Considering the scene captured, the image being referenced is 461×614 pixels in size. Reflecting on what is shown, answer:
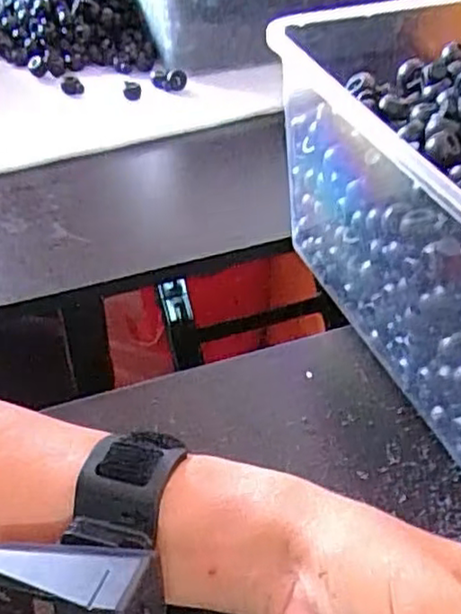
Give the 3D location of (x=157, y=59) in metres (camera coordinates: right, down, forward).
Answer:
(-0.070, -0.233, 0.671)

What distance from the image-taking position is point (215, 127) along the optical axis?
631mm

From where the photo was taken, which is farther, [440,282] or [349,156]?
[349,156]

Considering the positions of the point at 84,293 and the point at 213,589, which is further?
the point at 84,293

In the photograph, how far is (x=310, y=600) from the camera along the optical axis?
226 mm

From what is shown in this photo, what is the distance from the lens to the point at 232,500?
254 mm

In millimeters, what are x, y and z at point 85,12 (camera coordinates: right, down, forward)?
(-140, -282, 682)

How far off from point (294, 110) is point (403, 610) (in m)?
0.299

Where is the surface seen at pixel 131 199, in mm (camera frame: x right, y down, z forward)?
(-77, -82, 539)

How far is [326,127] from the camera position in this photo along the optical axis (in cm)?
40.2

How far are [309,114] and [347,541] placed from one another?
26.4 cm

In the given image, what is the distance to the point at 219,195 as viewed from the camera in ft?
1.880

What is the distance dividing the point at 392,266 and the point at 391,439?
0.092 m

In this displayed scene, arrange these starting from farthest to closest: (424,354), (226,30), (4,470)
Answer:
1. (226,30)
2. (424,354)
3. (4,470)

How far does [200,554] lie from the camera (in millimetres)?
250

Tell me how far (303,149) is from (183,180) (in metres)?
0.173

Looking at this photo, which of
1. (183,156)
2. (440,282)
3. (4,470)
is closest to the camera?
(4,470)

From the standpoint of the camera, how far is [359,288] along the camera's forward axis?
0.408 meters

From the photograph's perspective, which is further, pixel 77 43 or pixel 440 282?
pixel 77 43

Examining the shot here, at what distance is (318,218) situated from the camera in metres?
0.439

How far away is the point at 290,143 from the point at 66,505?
0.271m

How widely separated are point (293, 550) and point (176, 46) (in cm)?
55.6

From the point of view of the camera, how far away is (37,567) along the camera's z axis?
0.236m
